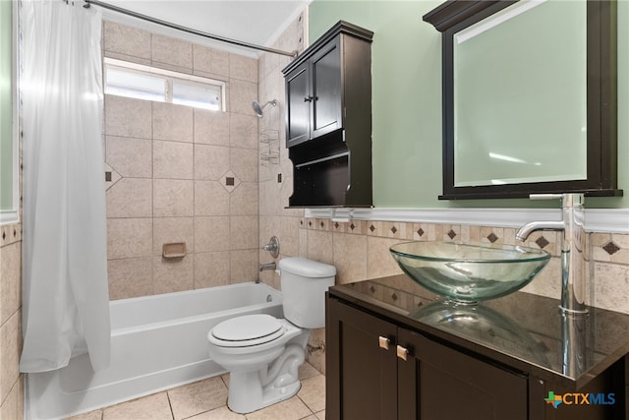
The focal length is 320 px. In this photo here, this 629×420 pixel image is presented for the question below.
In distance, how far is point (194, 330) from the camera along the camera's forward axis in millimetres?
2090

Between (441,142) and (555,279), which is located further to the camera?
(441,142)

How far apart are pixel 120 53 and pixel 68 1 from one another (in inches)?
34.8

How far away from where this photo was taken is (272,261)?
9.14ft

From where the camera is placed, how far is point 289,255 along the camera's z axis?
2.49m

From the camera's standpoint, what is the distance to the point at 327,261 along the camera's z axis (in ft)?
6.54

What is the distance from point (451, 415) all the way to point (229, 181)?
8.42ft

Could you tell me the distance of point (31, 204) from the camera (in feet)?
5.19

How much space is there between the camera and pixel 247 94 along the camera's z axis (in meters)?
3.00

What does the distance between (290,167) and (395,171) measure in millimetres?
1123

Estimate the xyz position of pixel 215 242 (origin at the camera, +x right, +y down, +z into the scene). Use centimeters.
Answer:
(-89, 29, 287)

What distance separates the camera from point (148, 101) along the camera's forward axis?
2.57 meters

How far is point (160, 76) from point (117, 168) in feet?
2.87

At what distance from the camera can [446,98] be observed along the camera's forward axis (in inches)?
48.0

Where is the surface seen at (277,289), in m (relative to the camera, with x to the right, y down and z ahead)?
(-0.31, 0.67, 2.69)

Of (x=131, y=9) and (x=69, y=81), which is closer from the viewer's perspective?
(x=69, y=81)

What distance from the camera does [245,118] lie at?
2.99 metres

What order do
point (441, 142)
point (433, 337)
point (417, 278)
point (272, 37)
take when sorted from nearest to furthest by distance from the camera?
point (433, 337) < point (417, 278) < point (441, 142) < point (272, 37)

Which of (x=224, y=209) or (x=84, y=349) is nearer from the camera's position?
(x=84, y=349)

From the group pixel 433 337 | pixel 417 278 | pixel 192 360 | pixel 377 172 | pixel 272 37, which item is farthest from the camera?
pixel 272 37

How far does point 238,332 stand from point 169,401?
622 millimetres

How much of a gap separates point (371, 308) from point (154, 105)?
2487 mm

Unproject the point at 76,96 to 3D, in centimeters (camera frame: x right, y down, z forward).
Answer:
(-125, -59, 167)
